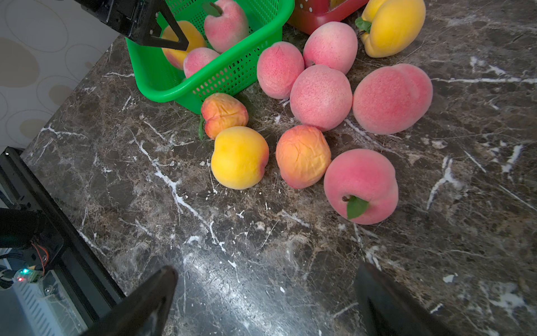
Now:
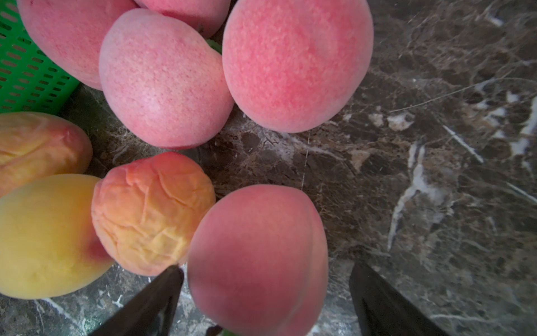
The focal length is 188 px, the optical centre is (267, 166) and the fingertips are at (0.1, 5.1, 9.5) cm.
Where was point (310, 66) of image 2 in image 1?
[407, 100]
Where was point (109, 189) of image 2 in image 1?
[302, 130]
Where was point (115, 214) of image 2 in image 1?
[305, 140]
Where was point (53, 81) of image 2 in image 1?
[234, 82]
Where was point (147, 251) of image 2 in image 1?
[309, 163]
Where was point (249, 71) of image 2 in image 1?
[379, 97]
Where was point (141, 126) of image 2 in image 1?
[313, 110]
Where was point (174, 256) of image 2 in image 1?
[316, 173]
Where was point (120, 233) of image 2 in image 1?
[304, 149]
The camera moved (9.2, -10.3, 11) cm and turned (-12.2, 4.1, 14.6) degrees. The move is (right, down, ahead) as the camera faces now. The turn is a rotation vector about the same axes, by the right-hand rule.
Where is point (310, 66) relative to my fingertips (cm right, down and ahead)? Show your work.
Match in image 1: (407, 100)
Lens distortion: small
With the camera's turn undone = (407, 100) rotated by (12.2, -4.1, -14.6) degrees = (375, 20)
Disparity in x = 375 - 310 = 65 px
Pixels from centre = 375 - 267 = 108 px
Depth = (focal length * move right - pixels from centre * move ahead) / disparity = (188 * 9.2 - 108 * 11) / 65 = (1729.6 - 1188) / 65 = 541.6 / 65 = 8.3 cm
Right of the camera ~ 1.9 cm
Down from the camera ~ -4.1 cm
Offset = (right, down, depth) - fingertips = (1.9, -4.1, 8.3) - (0.1, 5.1, 9.5) = (1.8, -9.2, -1.2) cm
Between the fingers? no
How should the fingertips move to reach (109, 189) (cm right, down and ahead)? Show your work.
Match in image 1: (302, 130)
Lens distortion: small
With the camera's turn undone = (302, 130) rotated by (12.2, -4.1, -14.6) degrees = (274, 80)
Disparity in x = 274 - 109 = 165 px
Pixels from centre = 274 - 267 = 7 px
Depth = (focal length * move right - pixels from centre * move ahead) / disparity = (188 * 9.2 - 7 * 11) / 165 = (1729.6 - 77) / 165 = 1652.6 / 165 = 10.0 cm
Right of the camera = (x - centre x) * depth / focal length = (109 - 267) * 10.0 / 188 = -8.4 cm
Down from the camera = (y - centre y) * depth / focal length = (189 - 166) * 10.0 / 188 = 1.2 cm
Offset = (right, down, depth) - fingertips = (-8.4, 1.2, 10.0) - (0.1, 5.1, 9.5) = (-8.5, -3.9, 0.5) cm
Between the fingers? no
